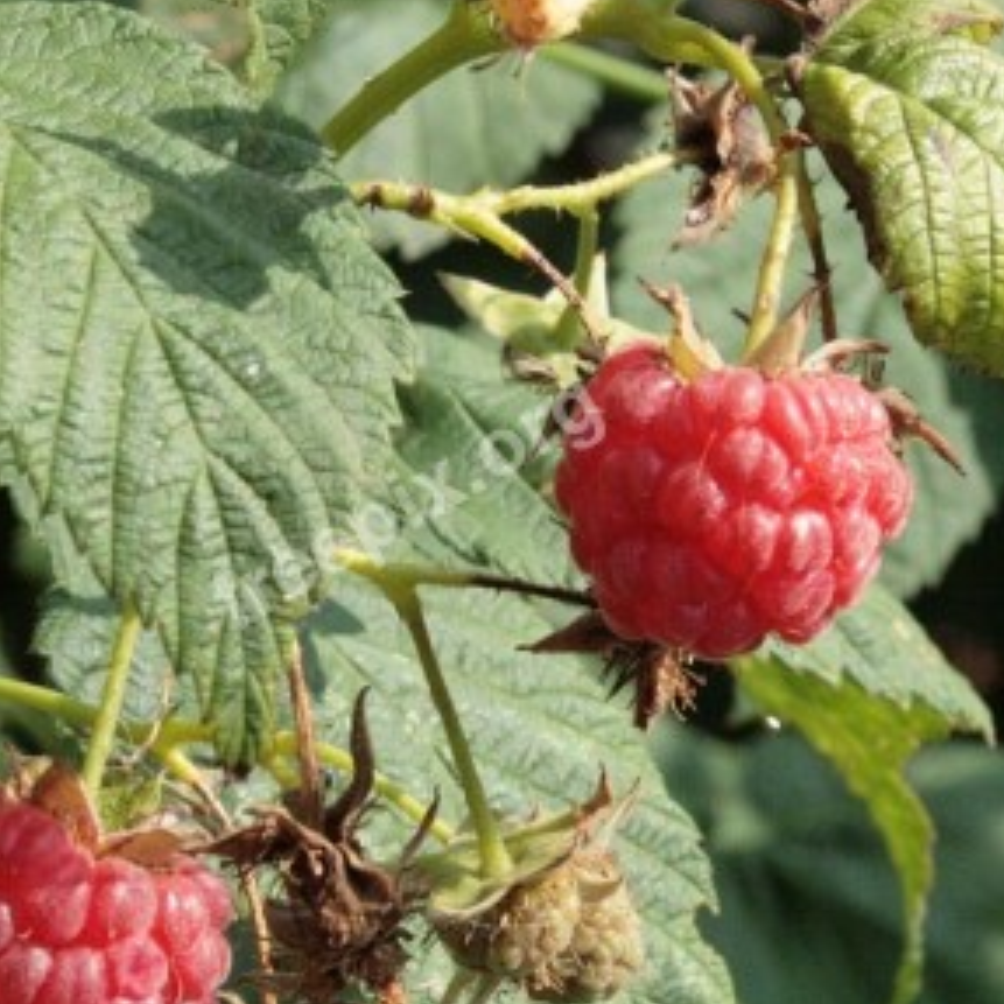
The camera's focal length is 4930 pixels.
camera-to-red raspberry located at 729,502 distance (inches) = 10.1
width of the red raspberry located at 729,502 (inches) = 0.7
